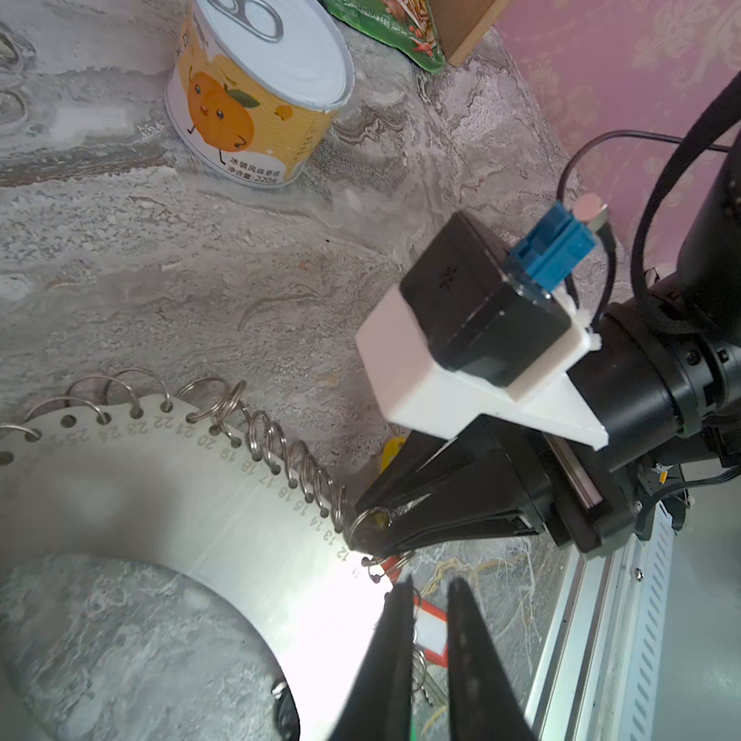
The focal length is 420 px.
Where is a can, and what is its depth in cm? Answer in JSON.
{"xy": [261, 78], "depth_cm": 17.8}
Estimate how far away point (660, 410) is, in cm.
16.2
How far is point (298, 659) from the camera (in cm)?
17.4
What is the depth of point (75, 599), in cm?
13.8
